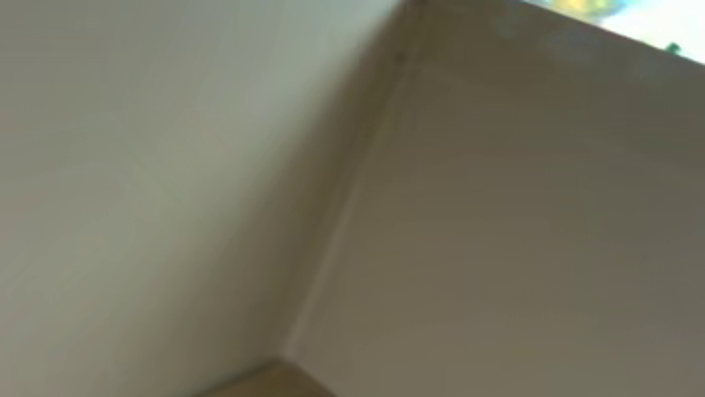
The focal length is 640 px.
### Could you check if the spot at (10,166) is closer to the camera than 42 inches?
Yes.

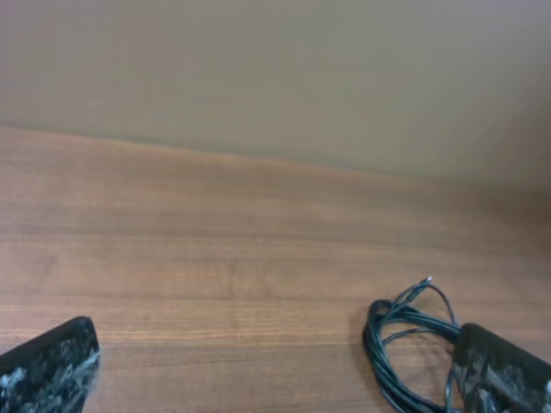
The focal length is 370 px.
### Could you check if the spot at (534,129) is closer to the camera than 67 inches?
Yes.

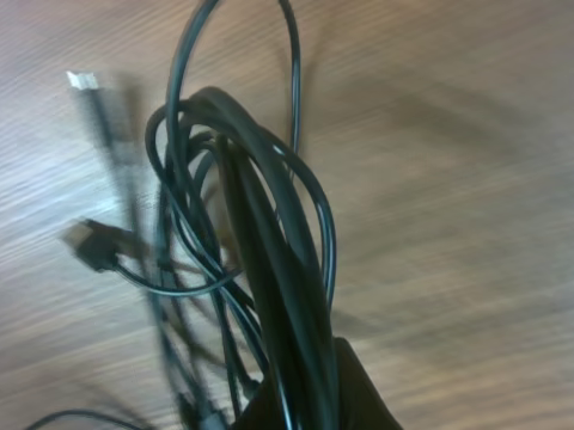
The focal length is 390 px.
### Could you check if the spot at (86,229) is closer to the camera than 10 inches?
Yes.

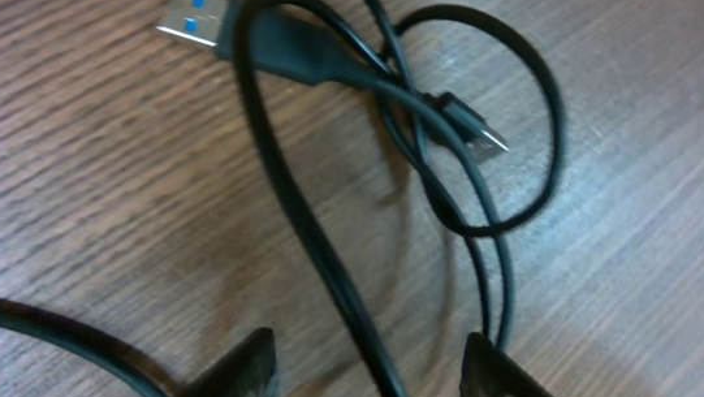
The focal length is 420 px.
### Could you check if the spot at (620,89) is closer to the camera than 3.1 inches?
No.

